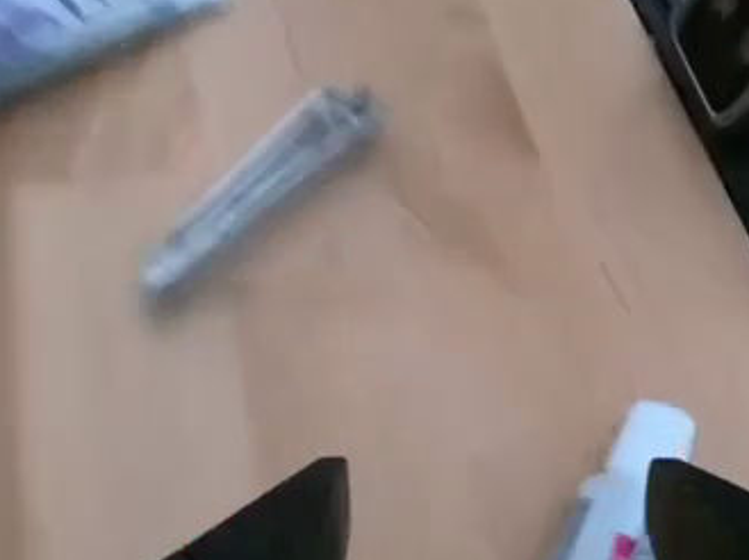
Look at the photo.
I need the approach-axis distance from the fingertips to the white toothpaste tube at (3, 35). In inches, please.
The remaining forward travel before the fingers are even with the white toothpaste tube at (3, 35) is 3.8 in.
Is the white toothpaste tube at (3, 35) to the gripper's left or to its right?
The white toothpaste tube at (3, 35) is positioned to the gripper's left.
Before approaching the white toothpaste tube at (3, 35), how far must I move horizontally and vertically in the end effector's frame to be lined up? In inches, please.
The sideways and vertical offset from the gripper's axis to the white toothpaste tube at (3, 35) is 4.5 in to the left and 2.8 in up.
